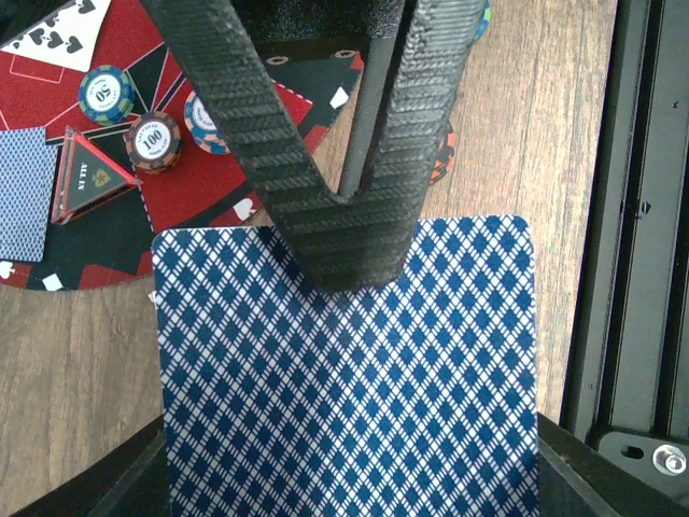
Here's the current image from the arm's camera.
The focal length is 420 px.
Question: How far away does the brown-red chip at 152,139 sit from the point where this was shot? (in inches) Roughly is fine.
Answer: 11 inches

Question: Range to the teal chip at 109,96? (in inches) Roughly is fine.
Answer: 11 inches

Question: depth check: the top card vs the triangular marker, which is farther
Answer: The triangular marker

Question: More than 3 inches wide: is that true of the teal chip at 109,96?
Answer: No

